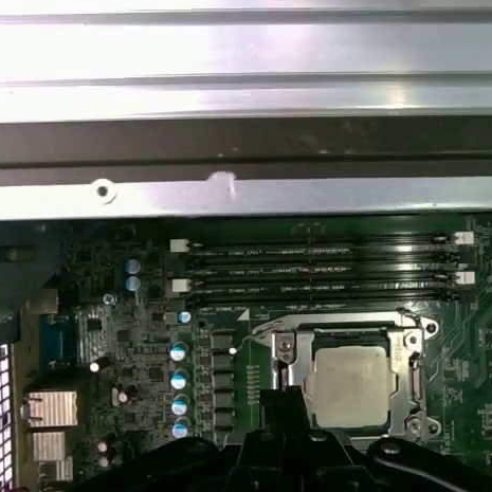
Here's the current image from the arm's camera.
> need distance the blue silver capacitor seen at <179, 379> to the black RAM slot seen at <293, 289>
0.077 m
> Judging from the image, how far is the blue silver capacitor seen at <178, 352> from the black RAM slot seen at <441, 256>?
0.151 m
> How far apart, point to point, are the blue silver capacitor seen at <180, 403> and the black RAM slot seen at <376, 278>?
0.124 m
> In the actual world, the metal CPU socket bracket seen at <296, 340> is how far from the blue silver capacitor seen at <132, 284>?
0.091 m
